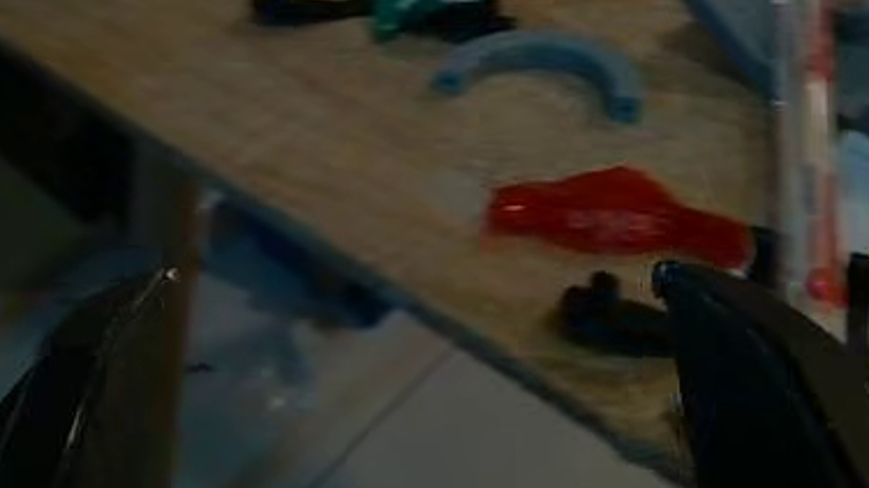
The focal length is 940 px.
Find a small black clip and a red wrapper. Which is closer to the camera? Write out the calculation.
Small black clip: pixel (618, 318), depth ≈ 21.3 cm
Red wrapper: pixel (618, 213), depth ≈ 24.6 cm
Comparison: 21.3 < 24.6
Closer: small black clip
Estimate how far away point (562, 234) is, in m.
0.246
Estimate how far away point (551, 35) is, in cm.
32.0
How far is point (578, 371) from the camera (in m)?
0.210
